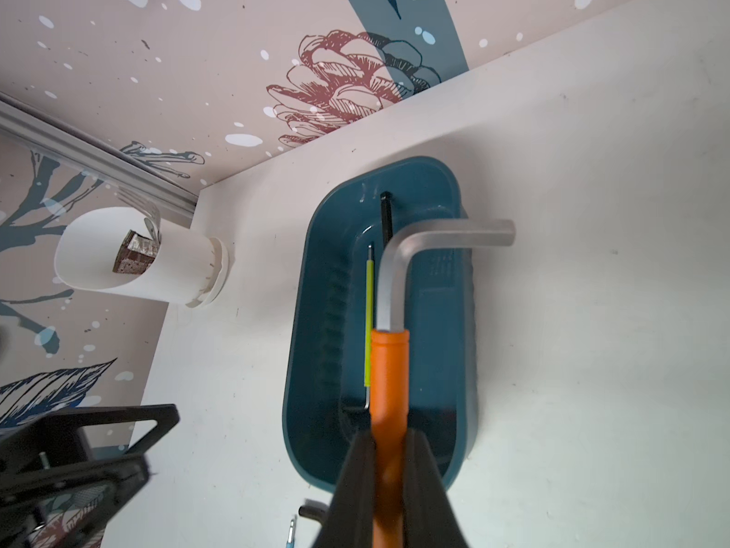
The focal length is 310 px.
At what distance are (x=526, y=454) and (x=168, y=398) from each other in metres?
0.528

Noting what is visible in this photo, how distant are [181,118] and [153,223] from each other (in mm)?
190

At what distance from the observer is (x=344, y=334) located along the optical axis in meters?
0.331

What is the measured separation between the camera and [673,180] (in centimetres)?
20.6

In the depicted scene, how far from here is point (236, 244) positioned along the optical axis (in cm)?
52.7

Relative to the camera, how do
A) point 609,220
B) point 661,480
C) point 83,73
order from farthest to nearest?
1. point 83,73
2. point 609,220
3. point 661,480

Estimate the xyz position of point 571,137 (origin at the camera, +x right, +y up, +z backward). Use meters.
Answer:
(0.180, 0.110, -0.256)

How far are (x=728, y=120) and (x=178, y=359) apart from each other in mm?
690

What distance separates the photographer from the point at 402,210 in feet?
1.090

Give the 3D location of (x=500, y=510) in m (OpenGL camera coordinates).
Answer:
(0.096, -0.156, -0.215)

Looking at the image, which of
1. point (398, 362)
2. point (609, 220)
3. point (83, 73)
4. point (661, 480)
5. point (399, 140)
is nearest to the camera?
point (398, 362)

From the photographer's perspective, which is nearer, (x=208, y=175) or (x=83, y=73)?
(x=83, y=73)

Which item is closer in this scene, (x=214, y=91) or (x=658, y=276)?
(x=658, y=276)

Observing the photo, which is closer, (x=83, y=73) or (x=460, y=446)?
(x=460, y=446)

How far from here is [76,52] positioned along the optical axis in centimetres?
41.9

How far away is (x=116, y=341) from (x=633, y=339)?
757 mm

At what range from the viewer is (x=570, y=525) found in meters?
0.191

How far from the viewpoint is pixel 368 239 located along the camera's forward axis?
0.349m

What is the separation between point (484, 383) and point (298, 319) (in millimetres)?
170

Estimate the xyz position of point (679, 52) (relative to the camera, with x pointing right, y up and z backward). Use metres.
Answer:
(0.246, 0.162, -0.225)

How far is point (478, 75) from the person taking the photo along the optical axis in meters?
0.334

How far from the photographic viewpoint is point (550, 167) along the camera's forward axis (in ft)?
0.852

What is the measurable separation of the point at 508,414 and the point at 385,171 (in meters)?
0.217
